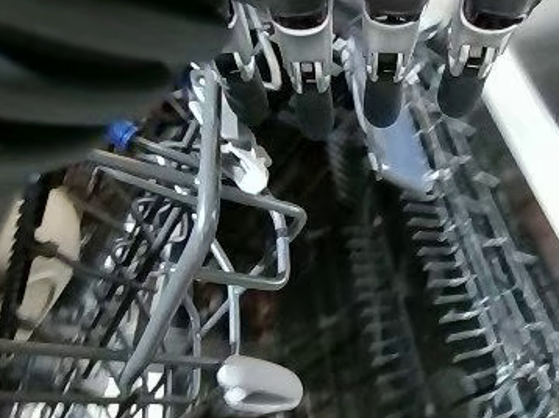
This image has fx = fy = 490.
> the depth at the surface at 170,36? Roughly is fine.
The image puts the surface at 170,36 at a depth of 6 centimetres.
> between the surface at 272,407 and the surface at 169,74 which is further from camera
From the camera's viewpoint, the farther of the surface at 272,407 and the surface at 169,74 is the surface at 272,407.
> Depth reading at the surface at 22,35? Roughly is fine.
From where the picture was taken, the surface at 22,35 is about 5 centimetres away.
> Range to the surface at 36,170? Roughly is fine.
The range from the camera to the surface at 36,170 is 6 centimetres.
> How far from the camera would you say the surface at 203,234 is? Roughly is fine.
In camera coordinates, the surface at 203,234 has a depth of 17 centimetres.
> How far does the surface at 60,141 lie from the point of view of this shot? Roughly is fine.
The range from the camera to the surface at 60,141 is 6 centimetres.
